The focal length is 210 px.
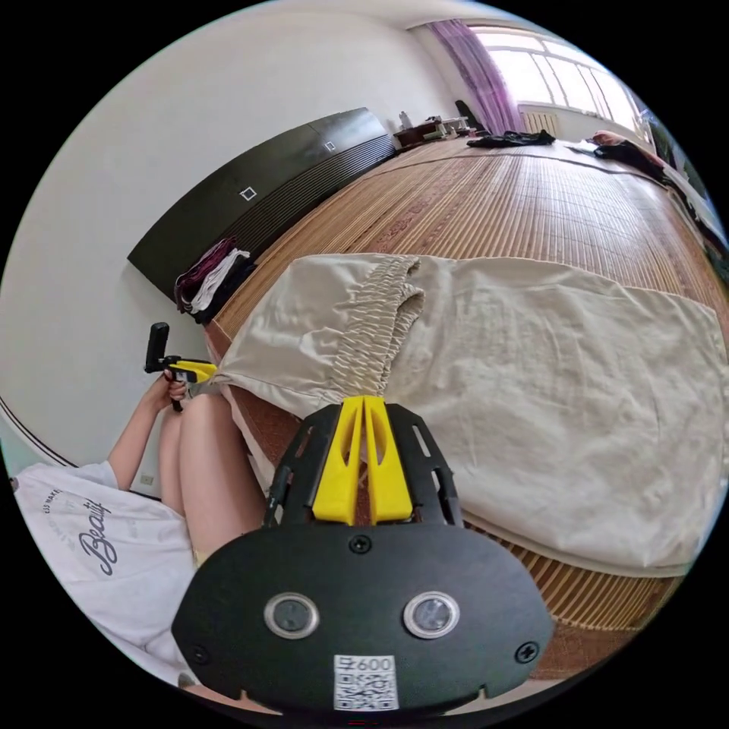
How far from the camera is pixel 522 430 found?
225 millimetres

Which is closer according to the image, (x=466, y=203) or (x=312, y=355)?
(x=312, y=355)

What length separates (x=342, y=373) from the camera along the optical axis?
0.382 metres

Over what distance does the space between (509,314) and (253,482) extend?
90.0 cm

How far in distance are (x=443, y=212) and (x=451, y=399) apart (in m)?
0.753

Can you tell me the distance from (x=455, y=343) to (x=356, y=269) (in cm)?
34.9

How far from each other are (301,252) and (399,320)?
3.323 feet

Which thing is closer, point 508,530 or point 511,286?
point 508,530

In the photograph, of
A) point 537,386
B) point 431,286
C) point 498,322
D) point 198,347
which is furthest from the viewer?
point 198,347

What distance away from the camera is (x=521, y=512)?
172 mm

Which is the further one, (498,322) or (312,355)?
(312,355)

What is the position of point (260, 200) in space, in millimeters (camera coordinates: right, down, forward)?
(-1167, -2028, 1822)

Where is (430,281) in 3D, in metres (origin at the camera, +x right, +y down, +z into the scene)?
(0.158, -0.211, 0.439)

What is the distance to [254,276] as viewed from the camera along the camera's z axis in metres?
1.343

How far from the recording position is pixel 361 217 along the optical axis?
3.190 feet

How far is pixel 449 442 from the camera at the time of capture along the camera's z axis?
10.54 inches

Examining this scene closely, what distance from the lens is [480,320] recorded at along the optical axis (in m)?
0.335

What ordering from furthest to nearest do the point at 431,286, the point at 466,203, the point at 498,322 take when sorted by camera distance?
the point at 466,203, the point at 431,286, the point at 498,322

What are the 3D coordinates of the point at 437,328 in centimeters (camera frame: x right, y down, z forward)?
(14.3, -8.8, 37.6)

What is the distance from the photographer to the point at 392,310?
400mm

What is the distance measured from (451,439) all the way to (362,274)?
439 mm

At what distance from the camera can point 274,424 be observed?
0.501 m
